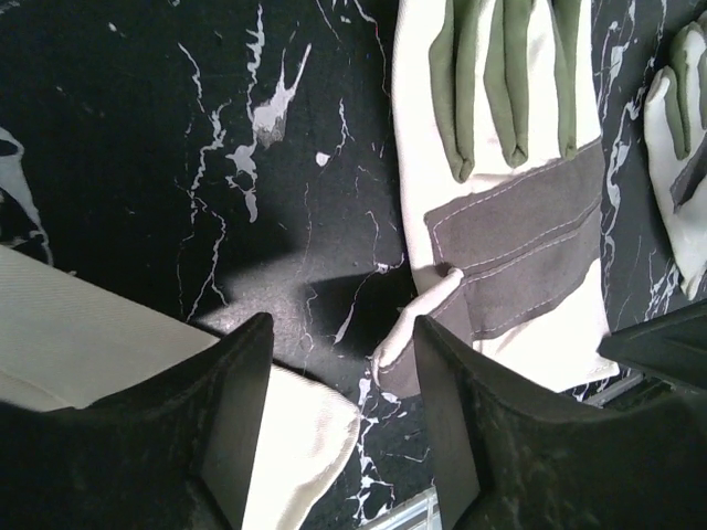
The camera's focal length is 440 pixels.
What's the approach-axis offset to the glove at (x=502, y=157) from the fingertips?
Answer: Approx. 92mm.
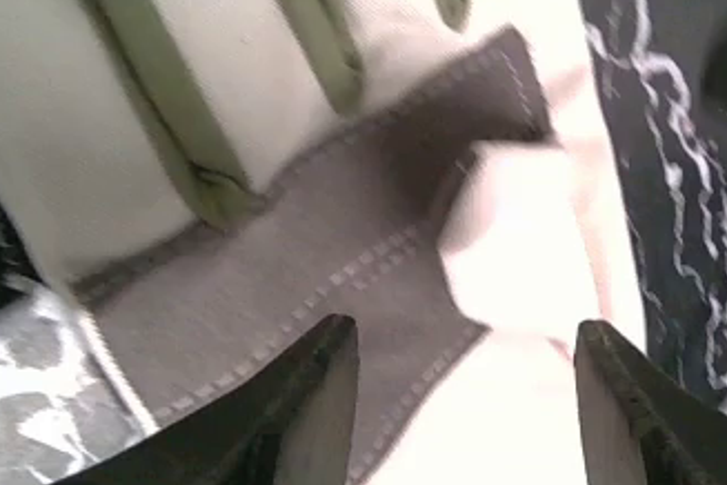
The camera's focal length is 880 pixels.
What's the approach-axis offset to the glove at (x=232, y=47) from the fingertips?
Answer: Approx. 45mm.
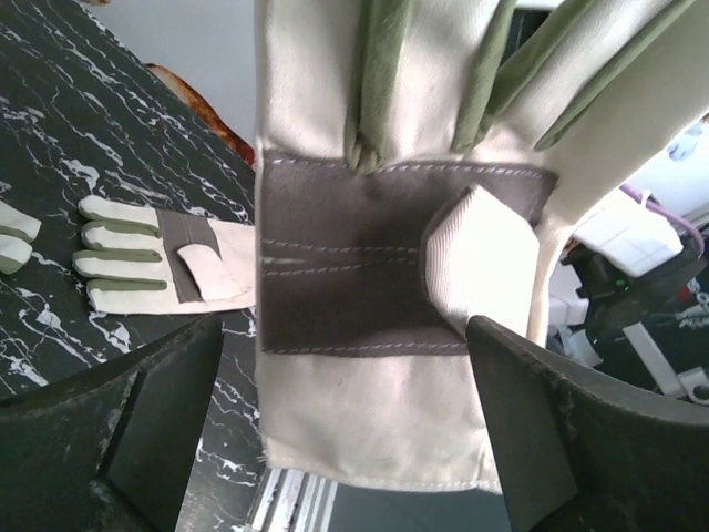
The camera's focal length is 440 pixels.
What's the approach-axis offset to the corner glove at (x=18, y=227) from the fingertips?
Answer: Approx. 189mm.
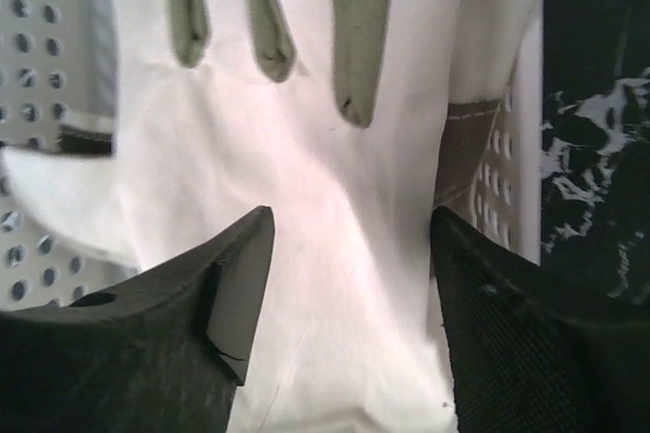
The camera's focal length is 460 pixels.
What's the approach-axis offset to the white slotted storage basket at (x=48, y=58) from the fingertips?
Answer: Approx. 86mm.
